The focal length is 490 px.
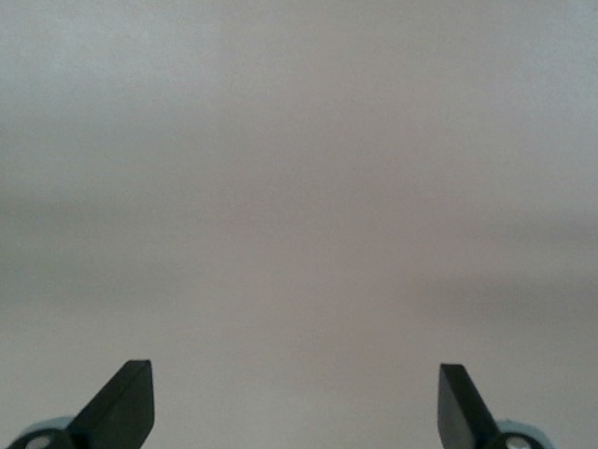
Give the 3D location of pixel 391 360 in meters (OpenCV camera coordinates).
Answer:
(0.105, 0.153, 0.553)

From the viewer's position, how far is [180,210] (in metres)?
0.543

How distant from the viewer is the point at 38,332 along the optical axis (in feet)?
1.953

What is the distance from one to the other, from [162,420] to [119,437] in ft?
1.690

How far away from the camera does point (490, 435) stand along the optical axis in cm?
11.4

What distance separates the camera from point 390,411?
0.566 metres

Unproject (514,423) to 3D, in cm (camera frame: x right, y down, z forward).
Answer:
(24.3, 22.4, 54.2)

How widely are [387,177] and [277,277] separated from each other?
16.4 centimetres

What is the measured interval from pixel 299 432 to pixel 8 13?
56.3 cm

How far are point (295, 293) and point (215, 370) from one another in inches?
5.30

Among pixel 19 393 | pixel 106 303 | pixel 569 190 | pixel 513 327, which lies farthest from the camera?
pixel 19 393

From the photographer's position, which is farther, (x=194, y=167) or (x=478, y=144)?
(x=194, y=167)

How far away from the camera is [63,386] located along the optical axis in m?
0.608

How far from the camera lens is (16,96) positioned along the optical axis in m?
0.538

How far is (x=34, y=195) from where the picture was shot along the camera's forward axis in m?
0.560

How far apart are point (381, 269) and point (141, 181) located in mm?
279

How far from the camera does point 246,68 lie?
502mm

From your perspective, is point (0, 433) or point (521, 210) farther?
point (0, 433)

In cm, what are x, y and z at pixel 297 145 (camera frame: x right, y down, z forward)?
(-0.1, -8.4, 51.3)

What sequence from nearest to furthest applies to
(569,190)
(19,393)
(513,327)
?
(569,190)
(513,327)
(19,393)

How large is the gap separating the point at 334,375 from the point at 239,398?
116 millimetres

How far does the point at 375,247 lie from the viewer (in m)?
0.527
